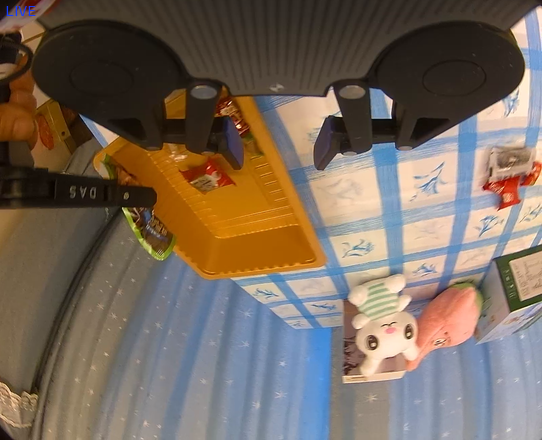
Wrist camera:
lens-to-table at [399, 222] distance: 14 inches.
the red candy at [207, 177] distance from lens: 12 inches.
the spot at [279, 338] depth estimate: 30 inches.
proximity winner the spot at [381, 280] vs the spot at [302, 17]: The spot at [302, 17].
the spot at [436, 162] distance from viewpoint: 11 inches.
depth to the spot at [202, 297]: 35 inches.
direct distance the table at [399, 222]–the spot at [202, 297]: 30 inches.
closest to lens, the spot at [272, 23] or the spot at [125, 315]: The spot at [272, 23].
